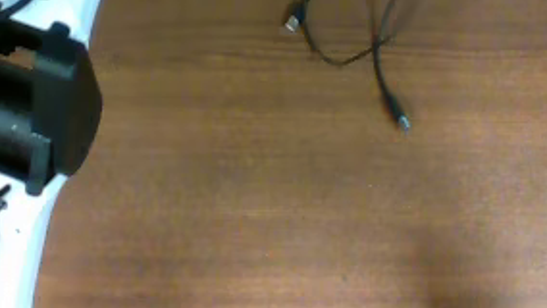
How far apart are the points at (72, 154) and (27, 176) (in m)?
0.032
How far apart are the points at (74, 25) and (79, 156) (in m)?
0.109
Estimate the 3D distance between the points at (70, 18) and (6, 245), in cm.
18.4
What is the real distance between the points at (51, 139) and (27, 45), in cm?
6.2
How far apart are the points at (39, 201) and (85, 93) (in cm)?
9.1
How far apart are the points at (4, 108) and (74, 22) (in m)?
0.083
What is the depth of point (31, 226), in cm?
62.3
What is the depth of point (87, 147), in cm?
61.8
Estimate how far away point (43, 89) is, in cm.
53.5
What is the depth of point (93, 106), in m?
0.598
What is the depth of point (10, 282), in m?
0.633
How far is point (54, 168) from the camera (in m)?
0.577
